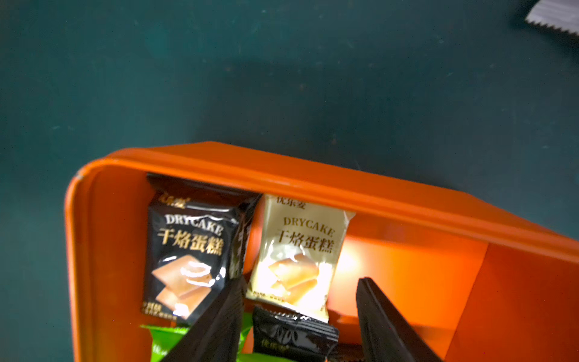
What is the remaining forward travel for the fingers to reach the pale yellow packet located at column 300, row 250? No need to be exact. 0.02 metres
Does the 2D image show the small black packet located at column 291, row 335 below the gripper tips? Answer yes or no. yes
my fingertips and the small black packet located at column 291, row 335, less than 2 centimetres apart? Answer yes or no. no
